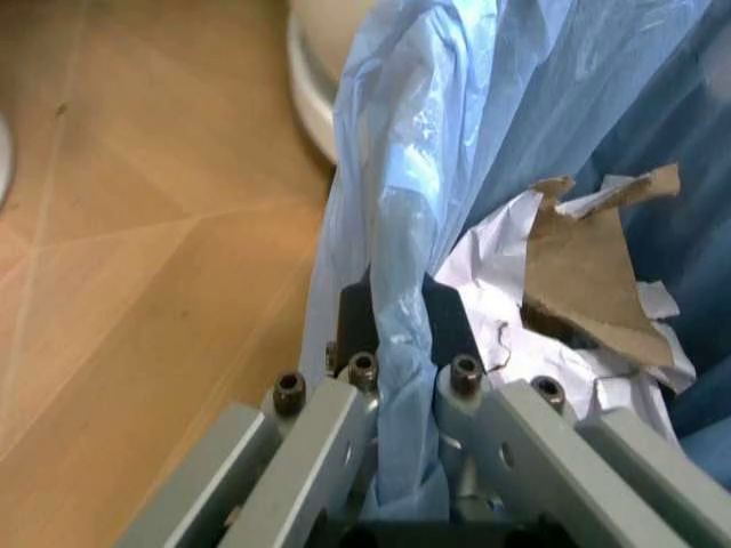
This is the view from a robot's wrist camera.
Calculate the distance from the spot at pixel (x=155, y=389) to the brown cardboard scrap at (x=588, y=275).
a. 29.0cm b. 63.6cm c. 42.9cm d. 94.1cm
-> c.
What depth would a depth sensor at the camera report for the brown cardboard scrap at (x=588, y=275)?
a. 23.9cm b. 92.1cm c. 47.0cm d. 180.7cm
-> a.
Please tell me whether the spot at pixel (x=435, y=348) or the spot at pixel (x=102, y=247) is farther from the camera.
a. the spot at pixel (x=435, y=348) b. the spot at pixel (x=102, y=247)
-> b.
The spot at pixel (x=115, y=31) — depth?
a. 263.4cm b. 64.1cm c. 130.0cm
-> b.
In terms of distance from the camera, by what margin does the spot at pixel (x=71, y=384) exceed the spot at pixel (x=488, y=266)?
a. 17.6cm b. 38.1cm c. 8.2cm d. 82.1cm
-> a.
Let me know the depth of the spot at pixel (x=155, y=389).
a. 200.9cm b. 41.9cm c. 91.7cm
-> b.
